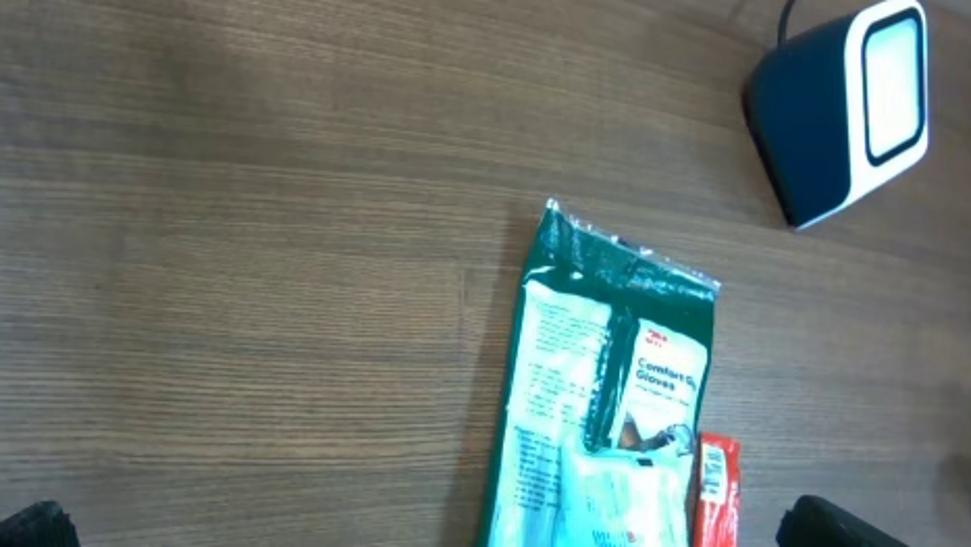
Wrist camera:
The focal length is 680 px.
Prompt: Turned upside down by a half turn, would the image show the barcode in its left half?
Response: yes

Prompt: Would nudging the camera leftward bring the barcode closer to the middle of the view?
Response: no

